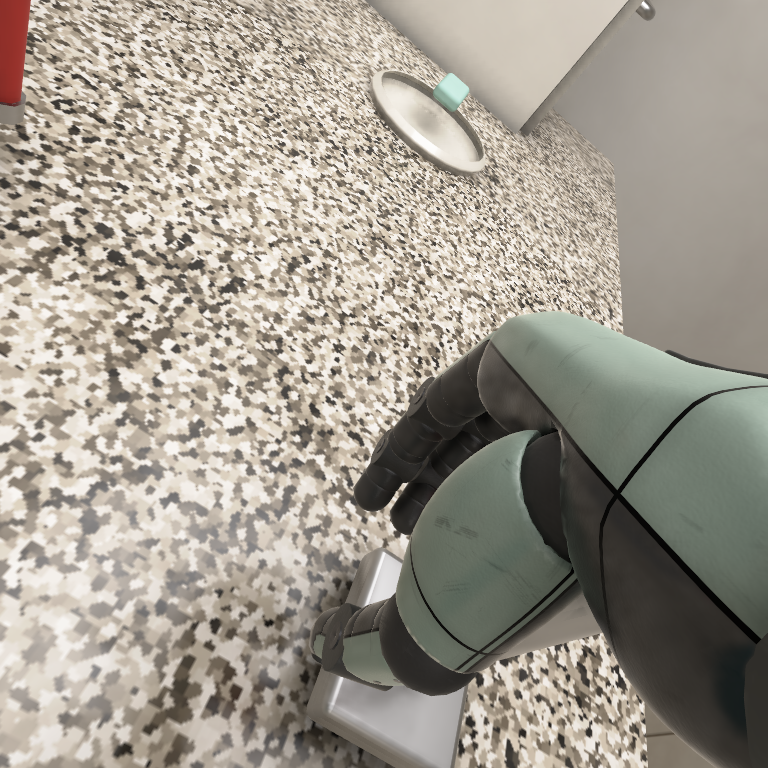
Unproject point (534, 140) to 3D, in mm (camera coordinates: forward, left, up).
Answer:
(794, -221, 358)

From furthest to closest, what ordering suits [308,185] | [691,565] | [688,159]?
[688,159], [308,185], [691,565]

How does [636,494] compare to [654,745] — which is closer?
[636,494]

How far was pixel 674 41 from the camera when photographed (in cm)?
107.6

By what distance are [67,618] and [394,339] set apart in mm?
240

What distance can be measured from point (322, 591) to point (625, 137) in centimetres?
129.0

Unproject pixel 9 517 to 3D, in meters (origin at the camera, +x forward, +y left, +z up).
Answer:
(0.191, 0.132, -0.047)

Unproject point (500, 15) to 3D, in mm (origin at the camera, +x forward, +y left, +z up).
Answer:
(679, -146, 463)

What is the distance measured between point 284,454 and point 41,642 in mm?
121

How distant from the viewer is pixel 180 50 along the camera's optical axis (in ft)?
1.34

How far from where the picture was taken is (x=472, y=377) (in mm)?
150

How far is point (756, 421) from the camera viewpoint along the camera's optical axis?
0.06 metres

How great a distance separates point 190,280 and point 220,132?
0.15 meters

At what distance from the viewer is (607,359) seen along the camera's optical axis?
9.2 cm

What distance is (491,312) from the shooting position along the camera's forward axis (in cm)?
45.5

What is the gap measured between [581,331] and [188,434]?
0.19 metres

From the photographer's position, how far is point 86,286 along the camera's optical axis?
257mm

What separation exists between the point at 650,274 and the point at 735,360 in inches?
13.94

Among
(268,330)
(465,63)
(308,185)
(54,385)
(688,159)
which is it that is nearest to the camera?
(54,385)

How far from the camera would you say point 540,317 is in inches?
4.97

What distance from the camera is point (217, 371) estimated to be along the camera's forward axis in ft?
0.89

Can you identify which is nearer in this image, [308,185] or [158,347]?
[158,347]

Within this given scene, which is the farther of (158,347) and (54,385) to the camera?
(158,347)
